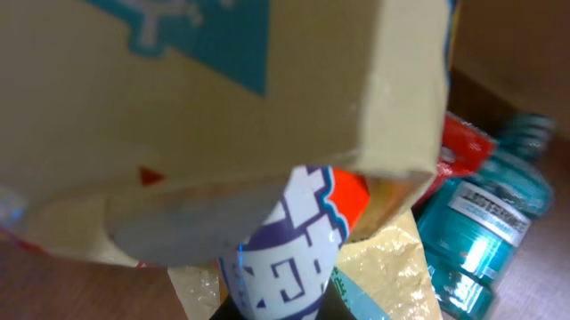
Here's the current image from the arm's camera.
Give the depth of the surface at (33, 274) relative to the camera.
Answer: about 24.6 cm
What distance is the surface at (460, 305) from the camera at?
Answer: about 21.4 cm
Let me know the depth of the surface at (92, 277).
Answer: about 24.6 cm
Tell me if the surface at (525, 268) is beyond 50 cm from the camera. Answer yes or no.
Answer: no
